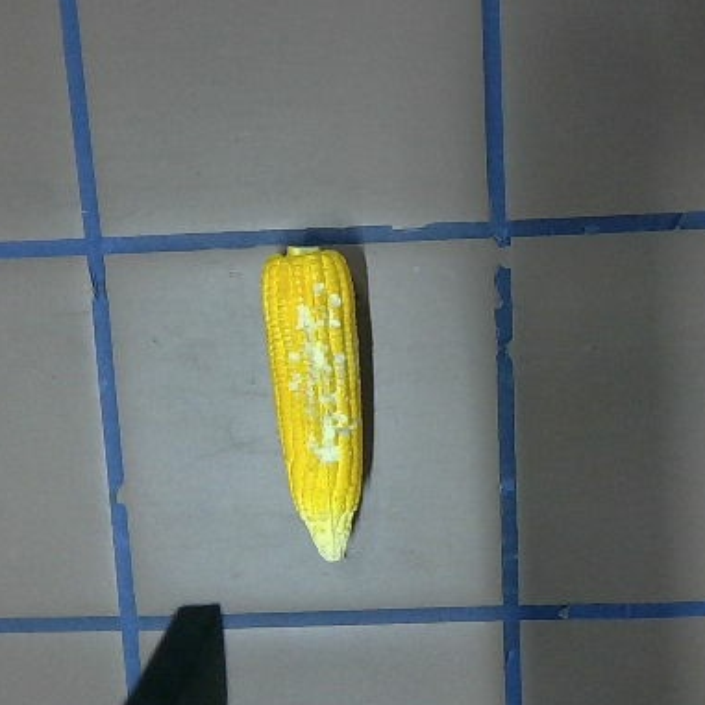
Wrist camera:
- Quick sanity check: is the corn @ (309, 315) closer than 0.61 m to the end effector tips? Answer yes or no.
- Yes
